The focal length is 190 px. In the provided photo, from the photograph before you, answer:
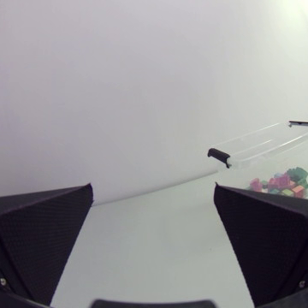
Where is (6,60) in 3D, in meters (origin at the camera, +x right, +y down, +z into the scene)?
(-0.693, -0.421, 0.631)

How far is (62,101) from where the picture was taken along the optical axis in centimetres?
69.8

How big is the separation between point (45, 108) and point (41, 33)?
34.6 cm

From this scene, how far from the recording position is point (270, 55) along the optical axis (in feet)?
2.275

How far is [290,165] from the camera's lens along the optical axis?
34.9 centimetres

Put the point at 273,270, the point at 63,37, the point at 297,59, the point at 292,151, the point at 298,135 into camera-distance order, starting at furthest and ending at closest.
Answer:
the point at 297,59
the point at 63,37
the point at 298,135
the point at 292,151
the point at 273,270

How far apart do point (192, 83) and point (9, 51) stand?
0.855m

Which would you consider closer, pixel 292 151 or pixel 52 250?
pixel 52 250

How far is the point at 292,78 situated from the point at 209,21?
0.492 meters

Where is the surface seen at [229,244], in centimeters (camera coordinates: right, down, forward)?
(16.2, 19.7, 36.5)

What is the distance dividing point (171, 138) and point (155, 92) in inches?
7.62

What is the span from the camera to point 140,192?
795 mm

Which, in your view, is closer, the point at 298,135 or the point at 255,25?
the point at 298,135

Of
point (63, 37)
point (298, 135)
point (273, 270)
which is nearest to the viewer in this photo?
point (273, 270)

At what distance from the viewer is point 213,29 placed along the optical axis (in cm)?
65.7

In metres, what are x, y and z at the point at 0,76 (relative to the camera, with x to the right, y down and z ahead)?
(-0.728, -0.349, 0.647)

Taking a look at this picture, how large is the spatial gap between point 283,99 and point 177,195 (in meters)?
0.664

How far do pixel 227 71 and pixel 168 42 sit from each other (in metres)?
0.271

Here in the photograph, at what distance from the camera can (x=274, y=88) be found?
73.0cm

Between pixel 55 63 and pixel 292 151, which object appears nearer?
pixel 292 151

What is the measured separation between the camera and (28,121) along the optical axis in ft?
2.317

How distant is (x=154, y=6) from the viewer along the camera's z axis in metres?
0.622

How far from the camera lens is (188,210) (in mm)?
565
